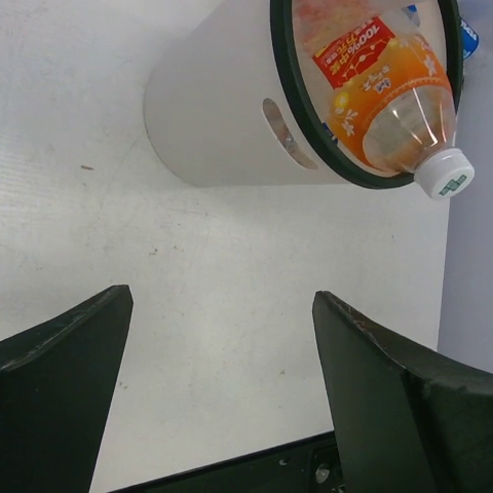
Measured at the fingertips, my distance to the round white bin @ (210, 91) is 20.9 cm.
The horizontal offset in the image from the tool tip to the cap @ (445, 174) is 12.8 cm to the right.
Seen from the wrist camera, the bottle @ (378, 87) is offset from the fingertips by 8.9 cm to the right.
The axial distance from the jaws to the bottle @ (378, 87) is 14.7 cm.
